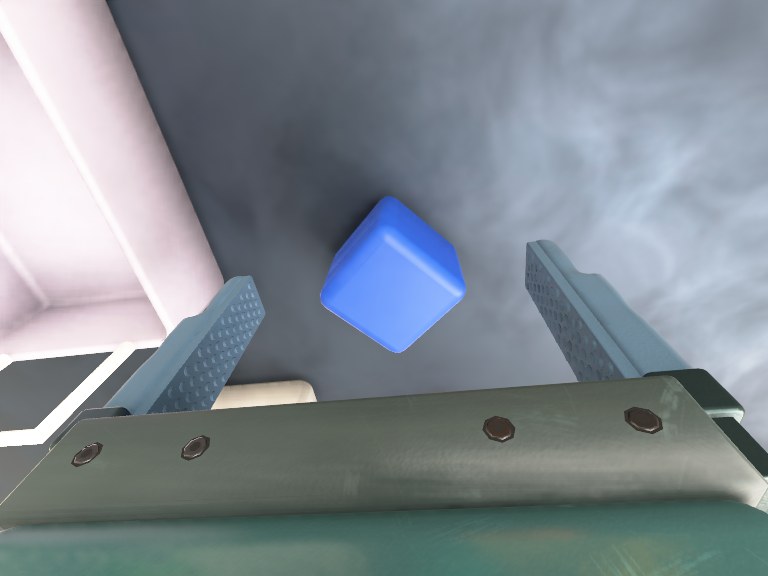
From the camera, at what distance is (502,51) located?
154mm

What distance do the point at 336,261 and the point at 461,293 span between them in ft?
0.20

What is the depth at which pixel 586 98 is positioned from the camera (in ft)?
0.53

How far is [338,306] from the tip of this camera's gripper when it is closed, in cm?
2.6

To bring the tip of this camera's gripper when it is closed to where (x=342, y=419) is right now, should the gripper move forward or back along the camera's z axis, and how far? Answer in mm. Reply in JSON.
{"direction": "back", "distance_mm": 90}

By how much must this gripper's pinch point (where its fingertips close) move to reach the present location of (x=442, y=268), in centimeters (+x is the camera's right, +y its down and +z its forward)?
(2.4, -0.5, 0.2)

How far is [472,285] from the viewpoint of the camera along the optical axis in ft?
0.69

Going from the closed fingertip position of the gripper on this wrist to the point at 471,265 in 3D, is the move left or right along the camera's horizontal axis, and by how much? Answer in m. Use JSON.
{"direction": "right", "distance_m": 0.048}

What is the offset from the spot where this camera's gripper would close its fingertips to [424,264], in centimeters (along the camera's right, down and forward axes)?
(1.6, -0.6, -0.1)

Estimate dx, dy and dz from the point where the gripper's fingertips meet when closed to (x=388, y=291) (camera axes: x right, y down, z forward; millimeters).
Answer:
(1, 5, 5)

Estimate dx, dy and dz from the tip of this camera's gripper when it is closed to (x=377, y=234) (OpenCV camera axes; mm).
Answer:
(-4, -18, -6)

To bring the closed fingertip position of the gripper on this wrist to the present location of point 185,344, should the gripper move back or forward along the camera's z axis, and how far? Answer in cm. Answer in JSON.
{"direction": "back", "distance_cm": 3.8}

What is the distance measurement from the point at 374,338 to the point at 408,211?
0.06m

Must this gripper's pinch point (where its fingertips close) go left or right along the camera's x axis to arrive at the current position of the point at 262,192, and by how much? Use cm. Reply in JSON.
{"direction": "left", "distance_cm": 6.4}

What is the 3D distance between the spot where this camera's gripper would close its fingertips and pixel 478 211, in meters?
0.07

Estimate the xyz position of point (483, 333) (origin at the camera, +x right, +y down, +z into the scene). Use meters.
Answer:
(0.062, 0.028, 0.228)

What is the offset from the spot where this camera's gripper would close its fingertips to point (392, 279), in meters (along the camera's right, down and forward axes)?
(0.003, 0.000, 0.002)

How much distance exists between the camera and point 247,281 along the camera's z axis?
0.15 metres

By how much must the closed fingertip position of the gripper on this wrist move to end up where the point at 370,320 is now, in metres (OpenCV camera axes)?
(-0.007, 0.018, 0.013)

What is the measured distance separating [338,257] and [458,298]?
63 millimetres
